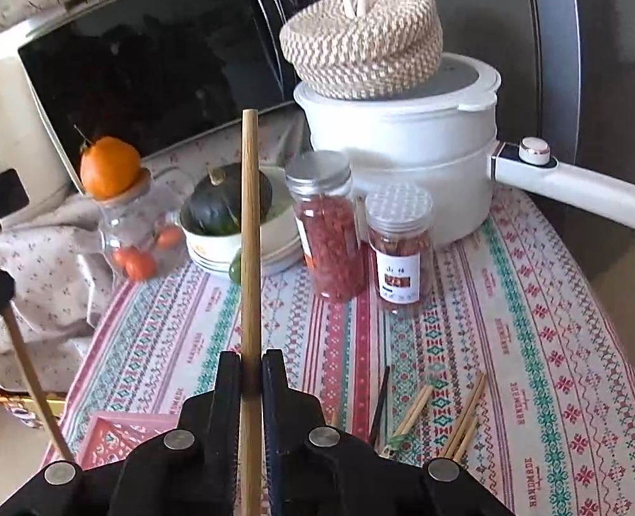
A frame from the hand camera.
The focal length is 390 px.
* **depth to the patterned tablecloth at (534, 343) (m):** 0.32
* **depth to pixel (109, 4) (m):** 0.37
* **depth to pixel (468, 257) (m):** 0.42
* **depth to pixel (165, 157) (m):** 0.52
